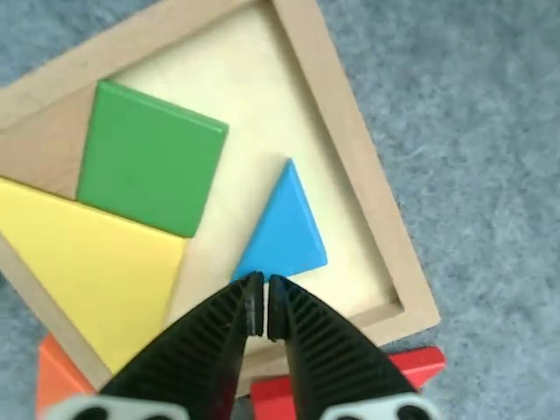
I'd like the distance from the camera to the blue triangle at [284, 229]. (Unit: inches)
Approximately 4.7 in.

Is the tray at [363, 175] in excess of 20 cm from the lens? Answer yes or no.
No.

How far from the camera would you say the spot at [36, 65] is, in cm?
Approximately 11.1 cm.

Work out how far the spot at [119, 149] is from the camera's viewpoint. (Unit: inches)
Approximately 4.3 in.

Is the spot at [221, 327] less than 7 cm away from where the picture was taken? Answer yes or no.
No.

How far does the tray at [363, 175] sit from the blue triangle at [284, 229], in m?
Approximately 0.028 m.

